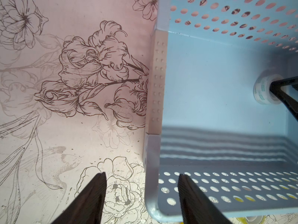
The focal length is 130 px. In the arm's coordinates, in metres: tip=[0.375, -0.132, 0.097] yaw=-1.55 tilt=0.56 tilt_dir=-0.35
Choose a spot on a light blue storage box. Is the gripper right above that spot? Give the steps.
Light blue storage box: at (212, 87)
Going straight down, the gripper lands at: (143, 179)
Gap right in the picture ~ 0.130 m
Gap up in the picture ~ 0.088 m
Picture right, in the arm's axes = (cos(yaw), sin(yaw)) = (cos(-1.55), sin(-1.55)) = (0.021, -1.000)
Picture up, in the arm's axes = (-sin(yaw), cos(yaw)) = (1.000, 0.021)
Move = gap right * picture right + gap up * picture up = 0.130 * (0.021, -1.000) + 0.088 * (1.000, 0.021) = (0.091, -0.128) m
New position = tip + move = (0.375, -0.132) + (0.091, -0.128) = (0.466, -0.260) m
Distance to move = sqrt(0.091**2 + (-0.128)**2) = 0.157 m
Lined up (within 0.02 m)? 0.157 >= 0.02, so no
